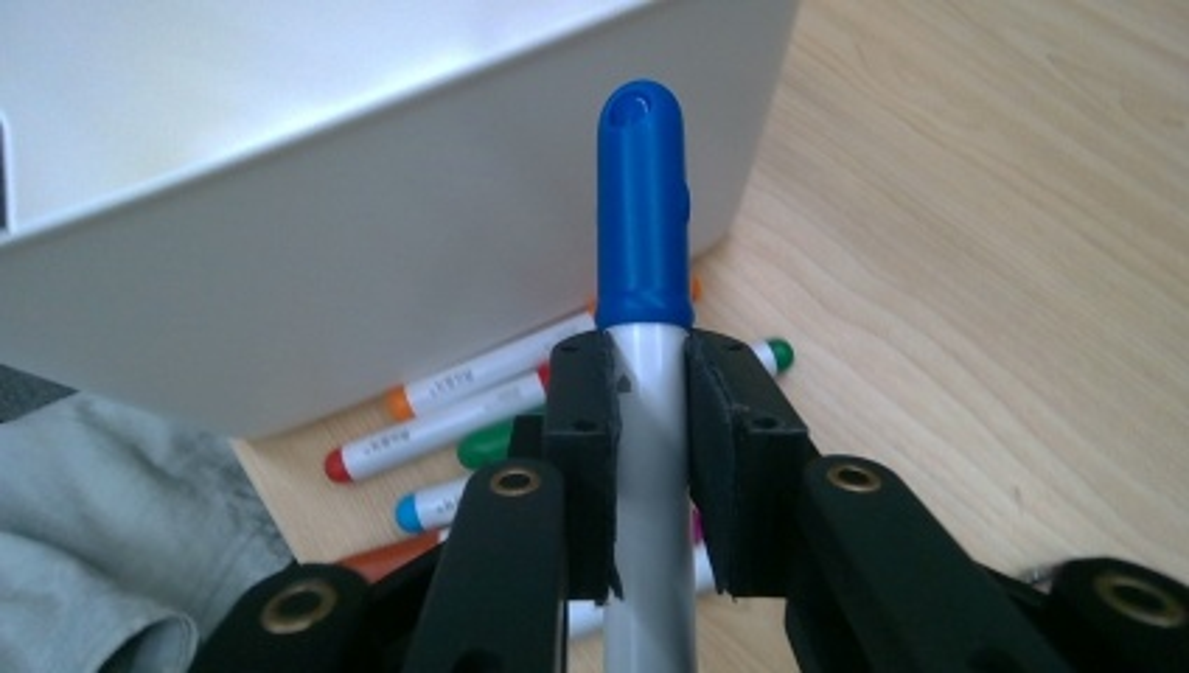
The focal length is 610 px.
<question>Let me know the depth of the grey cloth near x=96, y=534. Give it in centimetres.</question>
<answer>approximately 27.0 cm</answer>
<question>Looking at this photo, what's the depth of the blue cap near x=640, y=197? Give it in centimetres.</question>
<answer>approximately 9.7 cm</answer>
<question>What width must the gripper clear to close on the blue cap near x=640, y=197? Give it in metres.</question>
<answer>approximately 0.015 m</answer>
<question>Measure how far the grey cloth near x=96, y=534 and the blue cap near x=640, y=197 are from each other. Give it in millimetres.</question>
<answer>approximately 308 mm</answer>
